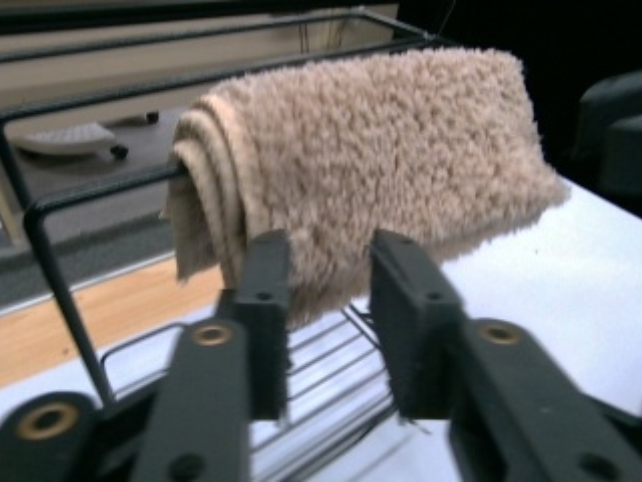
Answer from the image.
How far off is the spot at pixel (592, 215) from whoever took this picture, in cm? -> 61.8 cm or so.
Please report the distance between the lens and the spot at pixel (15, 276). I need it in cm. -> Estimated at 116.4 cm.
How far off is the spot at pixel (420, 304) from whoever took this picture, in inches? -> It's 3.0 in away.
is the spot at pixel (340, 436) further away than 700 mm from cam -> No
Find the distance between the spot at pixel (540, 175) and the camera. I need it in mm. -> That's 157 mm.
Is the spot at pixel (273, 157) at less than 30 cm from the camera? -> Yes
